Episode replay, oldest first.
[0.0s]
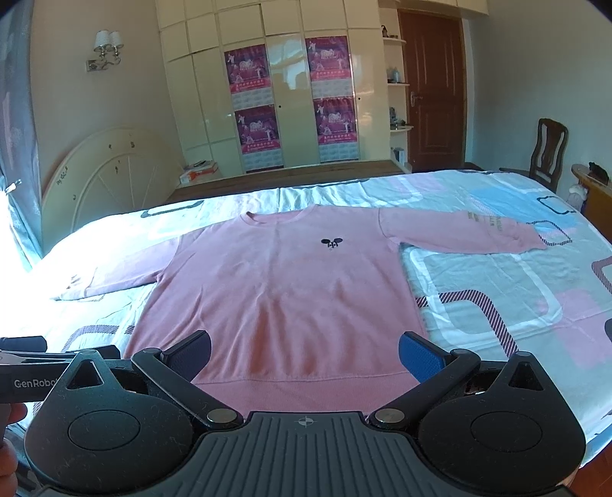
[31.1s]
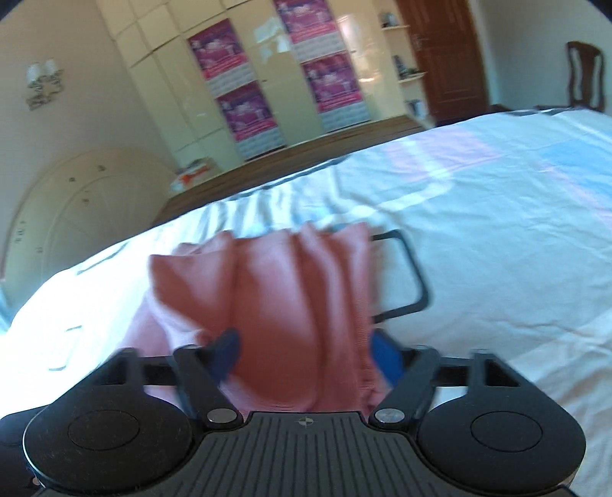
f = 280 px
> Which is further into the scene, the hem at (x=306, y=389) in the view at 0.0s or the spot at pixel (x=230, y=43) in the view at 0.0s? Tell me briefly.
The spot at pixel (x=230, y=43) in the view at 0.0s is the more distant one.
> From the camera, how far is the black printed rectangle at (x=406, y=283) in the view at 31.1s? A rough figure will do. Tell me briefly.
Around 24 cm.
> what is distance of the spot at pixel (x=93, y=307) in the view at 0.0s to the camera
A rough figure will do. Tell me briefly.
It's roughly 51 cm from the lens.
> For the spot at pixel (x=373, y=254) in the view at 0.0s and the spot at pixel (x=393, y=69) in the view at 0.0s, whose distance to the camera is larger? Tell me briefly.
Farther: the spot at pixel (x=393, y=69) in the view at 0.0s
